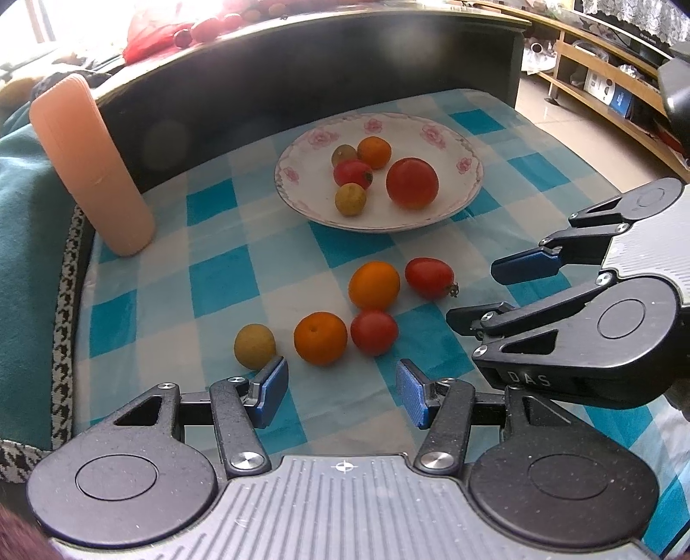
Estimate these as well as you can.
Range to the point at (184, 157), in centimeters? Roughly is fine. About 33cm from the camera.
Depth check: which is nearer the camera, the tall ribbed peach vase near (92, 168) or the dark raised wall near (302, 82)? The tall ribbed peach vase is nearer.
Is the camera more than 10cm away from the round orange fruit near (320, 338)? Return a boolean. true
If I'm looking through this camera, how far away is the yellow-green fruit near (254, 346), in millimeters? Approximately 188mm.
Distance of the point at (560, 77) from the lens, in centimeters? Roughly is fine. The camera is 89cm from the point at (560, 77).
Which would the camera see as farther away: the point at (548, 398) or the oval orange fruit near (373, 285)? The oval orange fruit near (373, 285) is further away.
